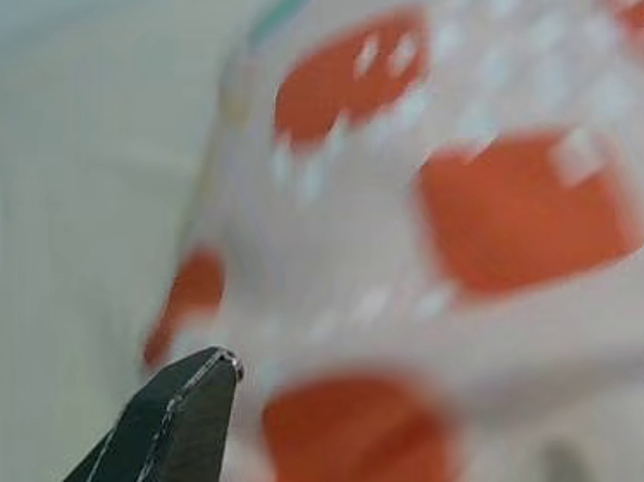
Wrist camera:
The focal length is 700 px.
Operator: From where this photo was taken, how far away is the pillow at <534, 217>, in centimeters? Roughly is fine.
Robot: approx. 17 cm
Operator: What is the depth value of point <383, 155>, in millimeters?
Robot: approx. 203 mm
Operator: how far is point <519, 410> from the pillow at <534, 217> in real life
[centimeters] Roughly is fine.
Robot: approx. 5 cm
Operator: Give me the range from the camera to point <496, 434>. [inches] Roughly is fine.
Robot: approx. 6 in
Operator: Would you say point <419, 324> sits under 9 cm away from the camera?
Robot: no
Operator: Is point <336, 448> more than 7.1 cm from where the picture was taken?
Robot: yes
